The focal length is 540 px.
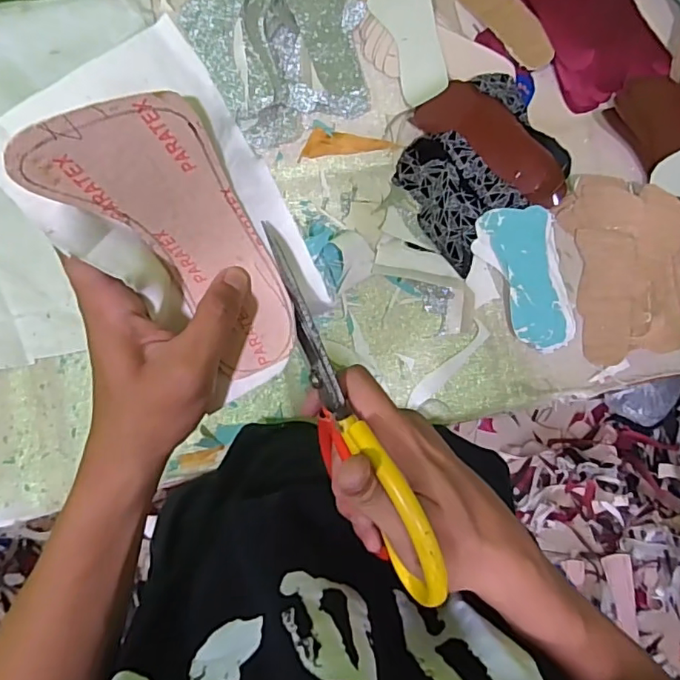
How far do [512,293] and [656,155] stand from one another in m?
0.258

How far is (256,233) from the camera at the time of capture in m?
0.280

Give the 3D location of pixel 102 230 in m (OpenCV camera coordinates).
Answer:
(-0.107, -0.051, 0.245)

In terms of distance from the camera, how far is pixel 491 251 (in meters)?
0.649

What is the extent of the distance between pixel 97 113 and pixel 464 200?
503mm

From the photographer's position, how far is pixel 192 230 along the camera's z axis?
26.9 cm

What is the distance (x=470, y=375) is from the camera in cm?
66.1

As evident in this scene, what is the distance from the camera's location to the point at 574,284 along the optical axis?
0.665m

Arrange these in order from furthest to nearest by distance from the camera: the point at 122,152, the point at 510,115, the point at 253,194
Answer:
1. the point at 510,115
2. the point at 253,194
3. the point at 122,152

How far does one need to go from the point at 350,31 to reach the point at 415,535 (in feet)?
2.032

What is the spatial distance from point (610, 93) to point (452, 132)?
222mm

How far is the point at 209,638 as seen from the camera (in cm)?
31.1

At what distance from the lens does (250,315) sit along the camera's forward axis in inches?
11.38

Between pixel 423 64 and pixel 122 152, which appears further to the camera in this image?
pixel 423 64

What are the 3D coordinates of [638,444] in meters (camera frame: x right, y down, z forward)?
(0.788, 0.269, 1.411)

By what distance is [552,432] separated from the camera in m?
1.423

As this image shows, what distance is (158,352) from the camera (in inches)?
10.41

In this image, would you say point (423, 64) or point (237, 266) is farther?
point (423, 64)

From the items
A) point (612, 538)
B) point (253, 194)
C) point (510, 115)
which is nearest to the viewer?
point (253, 194)

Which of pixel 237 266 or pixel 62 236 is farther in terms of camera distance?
pixel 237 266

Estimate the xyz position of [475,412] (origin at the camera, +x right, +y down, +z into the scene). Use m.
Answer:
(0.167, 0.086, 0.660)

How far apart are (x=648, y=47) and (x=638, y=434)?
105.7cm

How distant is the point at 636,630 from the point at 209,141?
1.645 m
